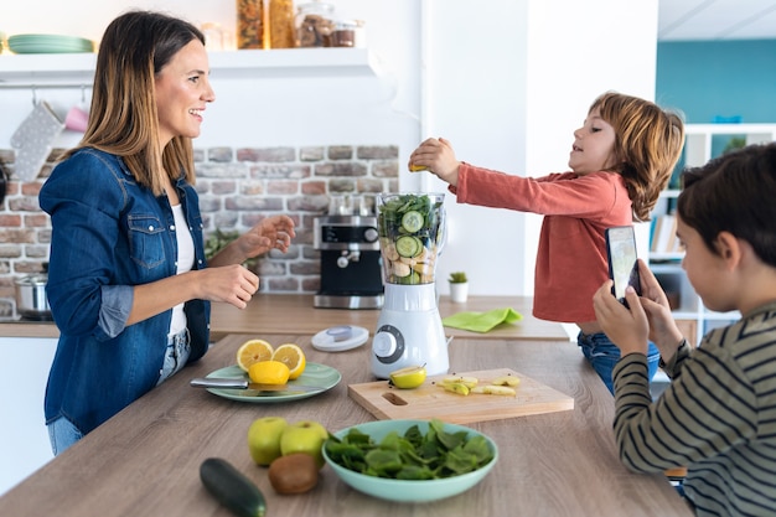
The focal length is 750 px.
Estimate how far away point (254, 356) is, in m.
1.677
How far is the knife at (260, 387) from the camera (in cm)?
151.6
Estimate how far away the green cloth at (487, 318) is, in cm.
234.2
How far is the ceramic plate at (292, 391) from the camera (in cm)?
157.2
